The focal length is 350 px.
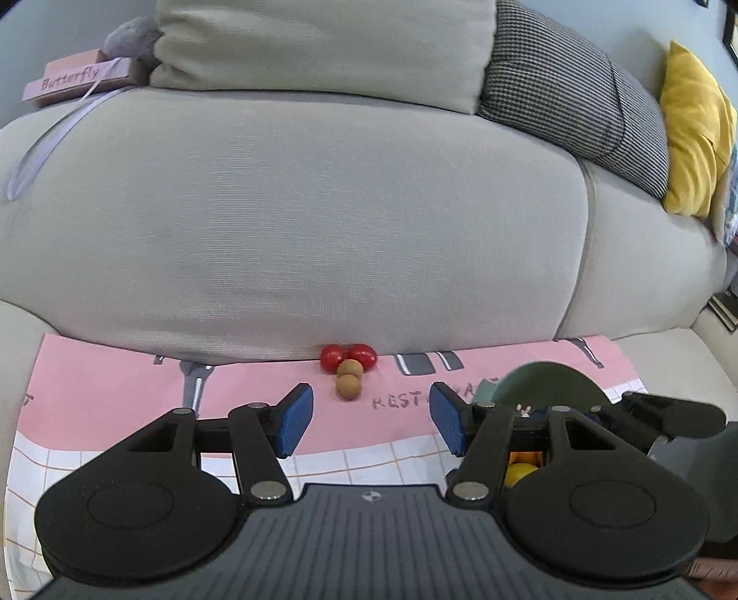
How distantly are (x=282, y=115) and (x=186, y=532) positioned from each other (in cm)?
34.2

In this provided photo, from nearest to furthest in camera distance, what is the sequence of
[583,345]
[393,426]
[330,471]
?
[330,471]
[393,426]
[583,345]

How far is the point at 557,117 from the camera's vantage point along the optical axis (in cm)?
37.8

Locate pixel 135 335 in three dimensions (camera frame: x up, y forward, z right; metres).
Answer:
(-0.033, 0.323, -0.268)

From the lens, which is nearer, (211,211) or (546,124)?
(211,211)

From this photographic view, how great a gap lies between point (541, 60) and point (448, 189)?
0.839 feet

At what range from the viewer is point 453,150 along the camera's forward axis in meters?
0.352

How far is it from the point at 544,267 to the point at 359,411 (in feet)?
1.026

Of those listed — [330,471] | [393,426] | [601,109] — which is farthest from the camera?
[601,109]

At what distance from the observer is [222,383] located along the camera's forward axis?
1.085ft

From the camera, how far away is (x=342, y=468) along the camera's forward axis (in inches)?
11.57

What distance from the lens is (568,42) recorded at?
336 millimetres

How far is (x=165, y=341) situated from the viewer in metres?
0.335

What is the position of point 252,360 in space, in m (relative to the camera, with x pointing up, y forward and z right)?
(-0.063, 0.376, -0.139)

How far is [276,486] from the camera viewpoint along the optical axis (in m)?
0.062

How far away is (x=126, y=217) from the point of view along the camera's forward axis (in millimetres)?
272

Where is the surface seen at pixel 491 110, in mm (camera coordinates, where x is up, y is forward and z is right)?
(265, 396, 160)

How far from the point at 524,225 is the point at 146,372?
18.70 inches

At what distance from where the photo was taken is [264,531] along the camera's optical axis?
49 millimetres

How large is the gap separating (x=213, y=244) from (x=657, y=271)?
769mm

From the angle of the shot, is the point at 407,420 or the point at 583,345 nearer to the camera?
the point at 407,420

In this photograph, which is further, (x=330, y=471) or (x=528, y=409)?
(x=528, y=409)

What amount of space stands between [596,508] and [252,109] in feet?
1.215
